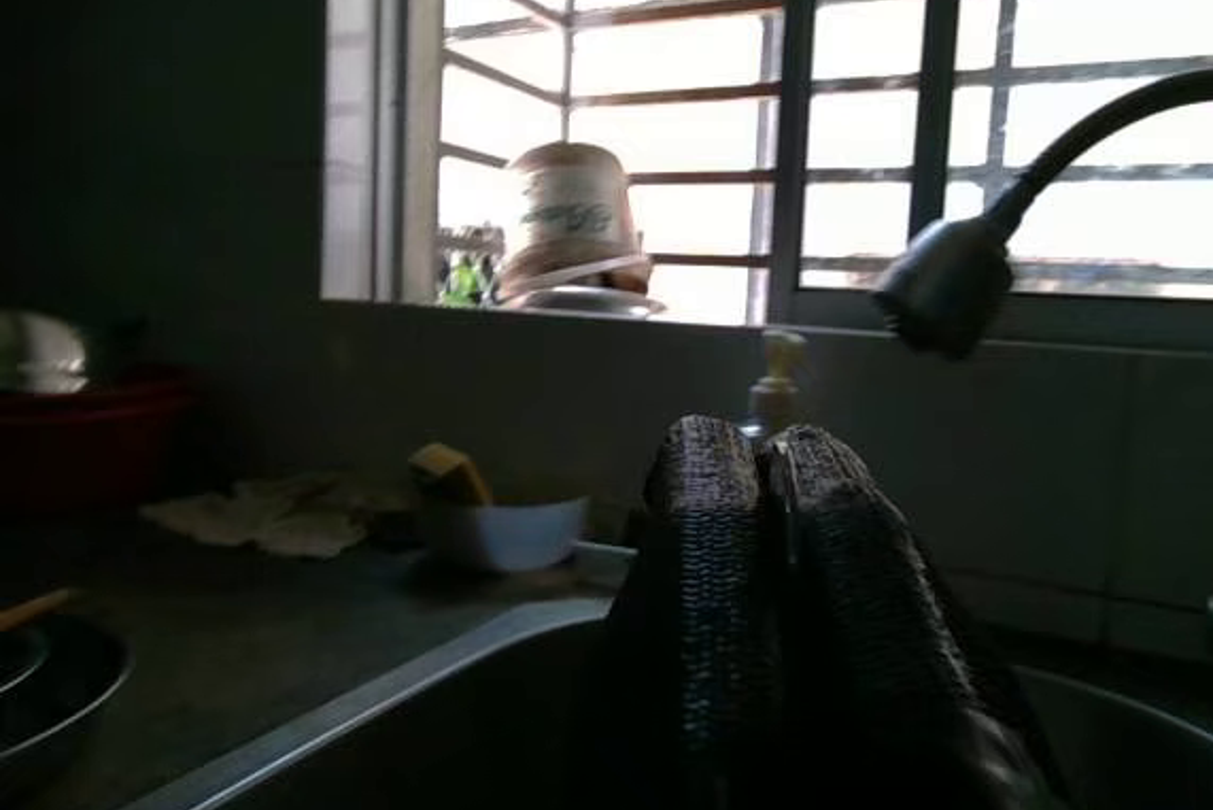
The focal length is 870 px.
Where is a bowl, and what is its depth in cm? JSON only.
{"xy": [489, 541], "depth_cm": 60.8}
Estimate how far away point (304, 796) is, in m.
0.373
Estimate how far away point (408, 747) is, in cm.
43.1
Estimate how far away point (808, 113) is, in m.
0.691
